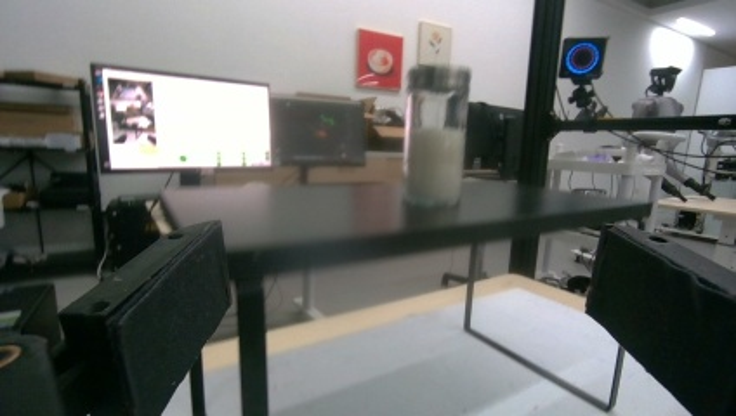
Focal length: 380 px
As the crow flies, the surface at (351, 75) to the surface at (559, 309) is 3.0 metres.
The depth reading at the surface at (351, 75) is 3.2 metres.
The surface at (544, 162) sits 1.5 metres from the camera.
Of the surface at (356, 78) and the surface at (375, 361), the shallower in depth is the surface at (375, 361).
